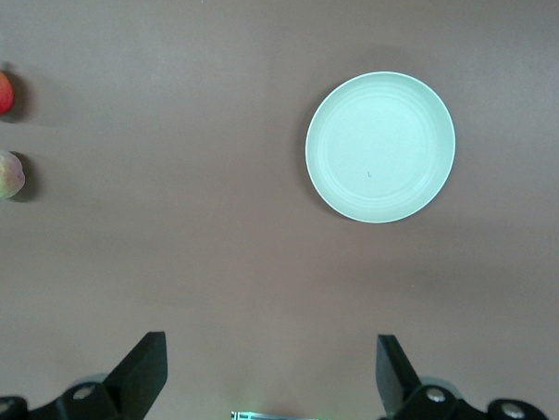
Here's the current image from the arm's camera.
The alignment correction needed for the mint green plate at (381, 135) in the tool frame is 14.3 centimeters to the right and 13.1 centimeters up.
The approach-axis offset between the TCP and the mint green plate at (381, 135) is 40.5 centimeters.
